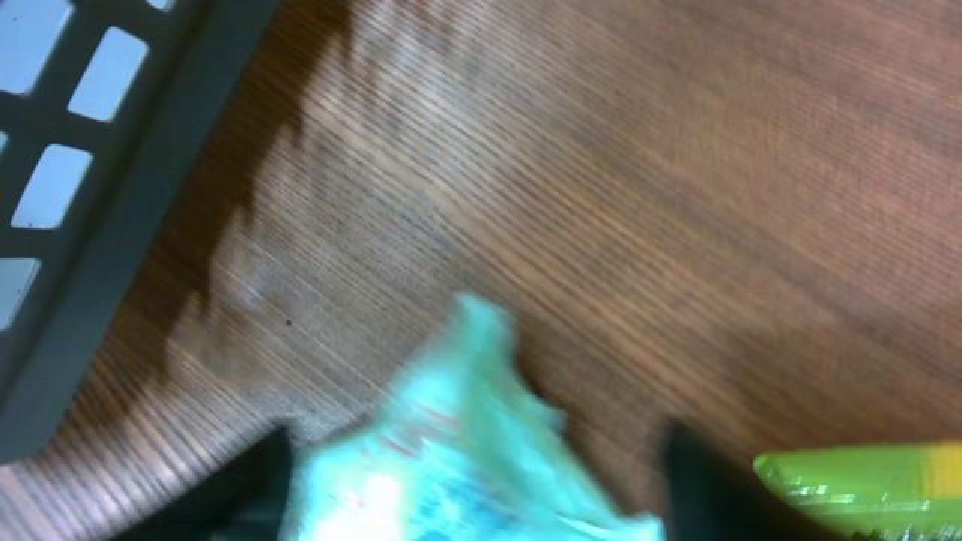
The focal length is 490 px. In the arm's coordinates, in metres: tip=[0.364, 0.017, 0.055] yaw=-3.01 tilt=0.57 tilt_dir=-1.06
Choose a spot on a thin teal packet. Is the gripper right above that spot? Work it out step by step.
Thin teal packet: at (459, 471)
Spot straight below the gripper: (522, 391)
Gap right in the picture ~ -0.017 m
Gap up in the picture ~ -0.022 m
Picture right, in the arm's axes = (cos(yaw), sin(yaw)) = (cos(-3.01), sin(-3.01)) = (-0.991, -0.131)
Picture up, in the arm's axes = (-sin(yaw), cos(yaw)) = (0.131, -0.991)
Move = gap right * picture right + gap up * picture up = -0.017 * (-0.991, -0.131) + (-0.022) * (0.131, -0.991) = (0.014, 0.024) m
New position = tip + move = (0.364, 0.017) + (0.014, 0.024) = (0.378, 0.041) m
Length of the move = sqrt(0.014**2 + 0.024**2) = 0.028 m
Lined up (within 0.02 m)? 0.028 >= 0.02, so no
